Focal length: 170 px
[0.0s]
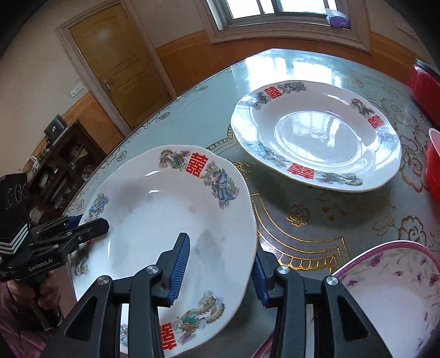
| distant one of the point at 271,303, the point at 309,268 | point at 309,268 |
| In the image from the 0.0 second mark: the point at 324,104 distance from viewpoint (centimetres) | 17.8 |
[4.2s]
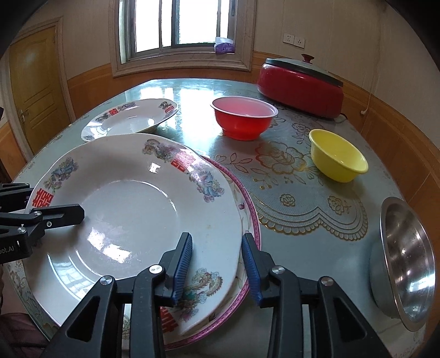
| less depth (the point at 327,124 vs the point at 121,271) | point at 121,271 |
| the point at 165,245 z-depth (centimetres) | 13.2 |
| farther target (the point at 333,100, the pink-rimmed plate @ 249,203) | point at 333,100 |
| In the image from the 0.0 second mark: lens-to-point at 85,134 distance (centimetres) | 132.2 |
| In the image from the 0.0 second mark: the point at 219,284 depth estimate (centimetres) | 9.2 |
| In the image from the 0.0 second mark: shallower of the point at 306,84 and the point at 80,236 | point at 80,236 |
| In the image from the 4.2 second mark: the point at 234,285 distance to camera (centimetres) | 9.3 |
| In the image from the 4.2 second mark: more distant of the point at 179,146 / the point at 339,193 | point at 339,193 |
